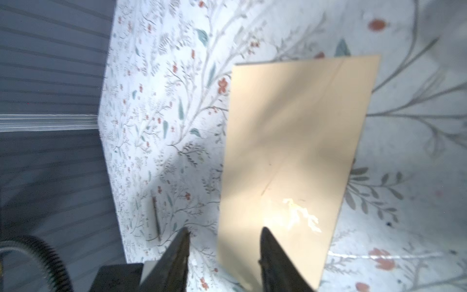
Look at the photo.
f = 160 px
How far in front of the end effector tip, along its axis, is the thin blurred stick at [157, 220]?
7.2 in
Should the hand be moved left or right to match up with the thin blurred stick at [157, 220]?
left
